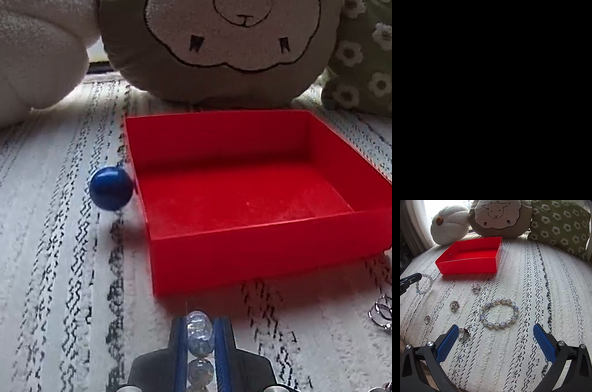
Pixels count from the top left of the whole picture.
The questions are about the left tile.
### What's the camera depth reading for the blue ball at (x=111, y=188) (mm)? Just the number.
254

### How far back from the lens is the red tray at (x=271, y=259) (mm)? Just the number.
228

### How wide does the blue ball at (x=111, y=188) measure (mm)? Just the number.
34

